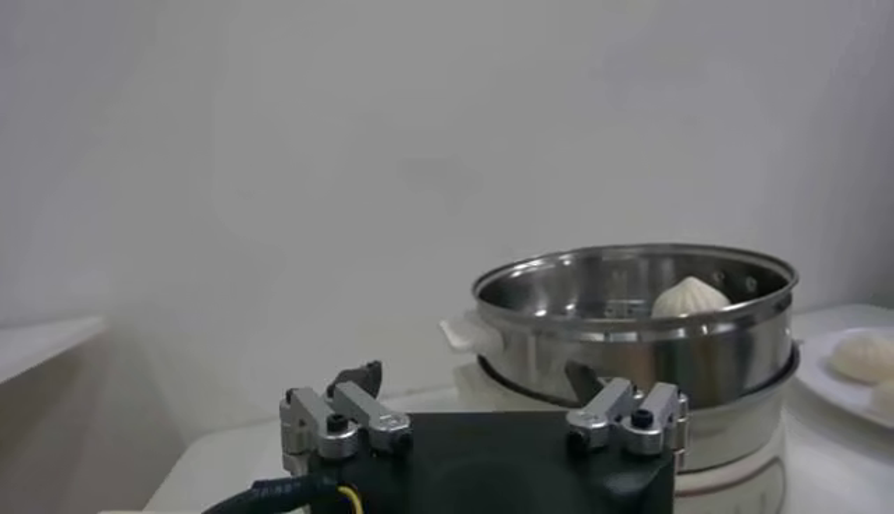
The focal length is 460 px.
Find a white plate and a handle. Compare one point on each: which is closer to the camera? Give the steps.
White plate: at (845, 393), depth ≈ 56.2 cm
Handle: at (472, 338), depth ≈ 40.5 cm
Compare the depths: 40.5 < 56.2
Answer: handle
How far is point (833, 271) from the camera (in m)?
0.86
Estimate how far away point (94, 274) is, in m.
0.63
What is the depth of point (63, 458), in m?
0.67
